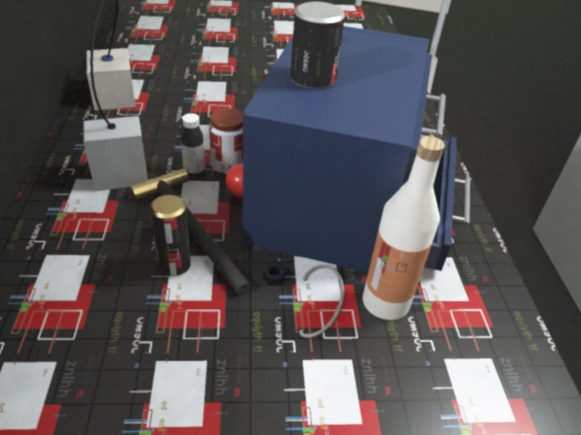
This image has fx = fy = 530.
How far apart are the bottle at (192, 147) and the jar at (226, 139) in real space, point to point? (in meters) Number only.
0.065
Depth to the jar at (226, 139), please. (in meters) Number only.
1.017
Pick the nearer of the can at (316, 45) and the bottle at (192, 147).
can
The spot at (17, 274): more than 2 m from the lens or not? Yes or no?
No.
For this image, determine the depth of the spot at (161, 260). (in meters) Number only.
0.842
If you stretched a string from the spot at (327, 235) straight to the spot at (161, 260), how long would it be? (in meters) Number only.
0.270
